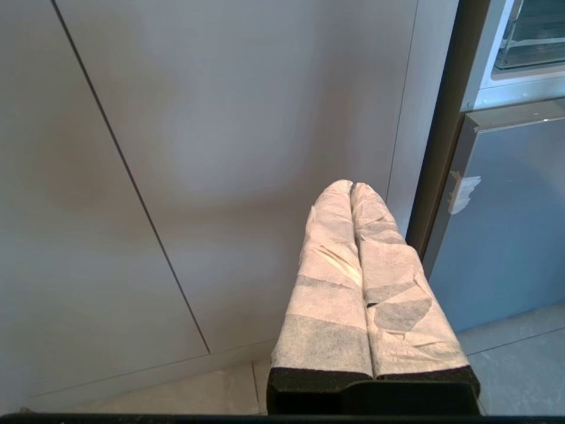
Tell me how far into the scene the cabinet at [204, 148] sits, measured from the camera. 63.4 centimetres
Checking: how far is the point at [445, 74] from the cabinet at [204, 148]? 44.1 centimetres
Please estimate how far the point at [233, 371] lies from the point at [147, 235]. 64.5 centimetres
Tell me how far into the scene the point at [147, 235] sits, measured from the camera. 73.7 centimetres
